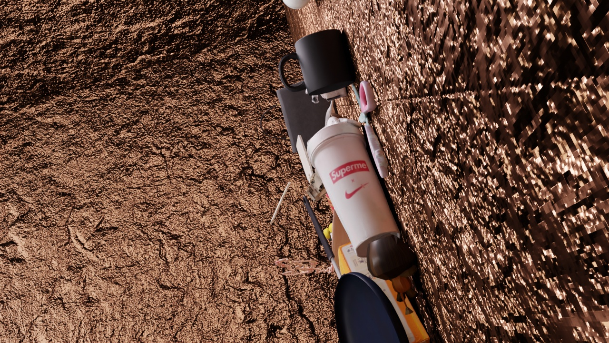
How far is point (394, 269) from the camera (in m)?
0.52
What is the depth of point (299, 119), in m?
1.08
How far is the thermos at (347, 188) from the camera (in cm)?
66.4
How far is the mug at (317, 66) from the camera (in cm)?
65.3
